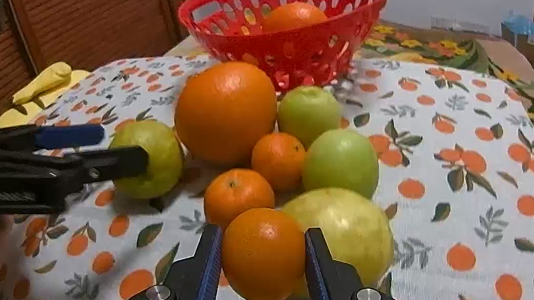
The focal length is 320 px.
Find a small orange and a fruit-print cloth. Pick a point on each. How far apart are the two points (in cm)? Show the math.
Small orange: at (239, 191), depth: about 19.5 cm
Fruit-print cloth: at (470, 197), depth: about 19.7 cm
Difference in the image plane: about 16.7 cm
Depth difference = 19.7 - 19.5 = 0.2 cm
Distance = sqrt(difference in the image plane^2 + depth difference^2) = sqrt(16.7^2 + 0.2^2) = 16.7 cm
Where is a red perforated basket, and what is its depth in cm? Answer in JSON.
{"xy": [225, 17], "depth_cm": 41.6}
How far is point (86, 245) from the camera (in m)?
0.215
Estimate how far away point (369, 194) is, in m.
0.193
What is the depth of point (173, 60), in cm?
49.9
